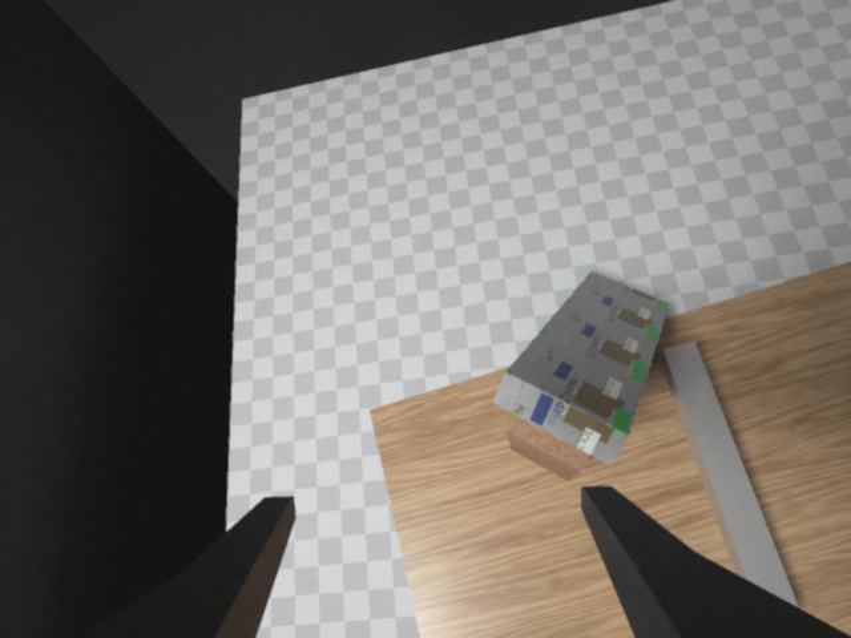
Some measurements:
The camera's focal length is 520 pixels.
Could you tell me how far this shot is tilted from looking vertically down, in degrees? 22°
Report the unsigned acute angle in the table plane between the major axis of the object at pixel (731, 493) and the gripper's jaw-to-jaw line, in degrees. 81°
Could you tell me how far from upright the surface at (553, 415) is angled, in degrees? 47°
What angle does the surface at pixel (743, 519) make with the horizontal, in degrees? 0°
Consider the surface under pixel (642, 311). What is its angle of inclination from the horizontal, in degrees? 47°
